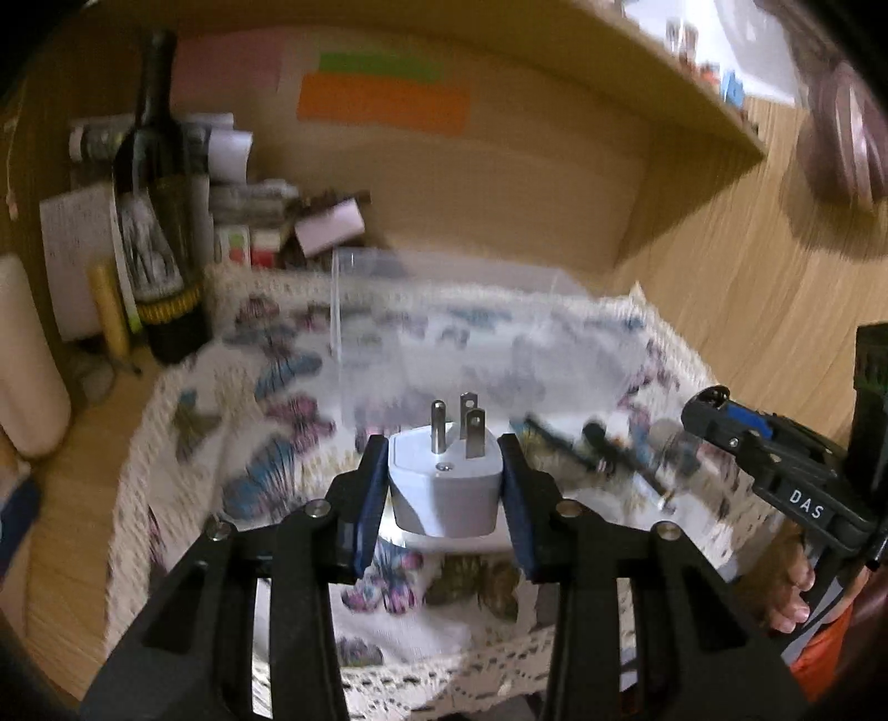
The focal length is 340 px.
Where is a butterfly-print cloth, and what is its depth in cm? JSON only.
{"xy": [242, 436], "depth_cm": 20.1}
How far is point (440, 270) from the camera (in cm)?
35.1
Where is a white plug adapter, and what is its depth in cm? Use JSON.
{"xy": [445, 469], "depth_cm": 9.7}
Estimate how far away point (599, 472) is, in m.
0.24
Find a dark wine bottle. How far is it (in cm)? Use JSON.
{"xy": [173, 289], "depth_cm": 20.8}
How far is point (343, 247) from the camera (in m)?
0.36
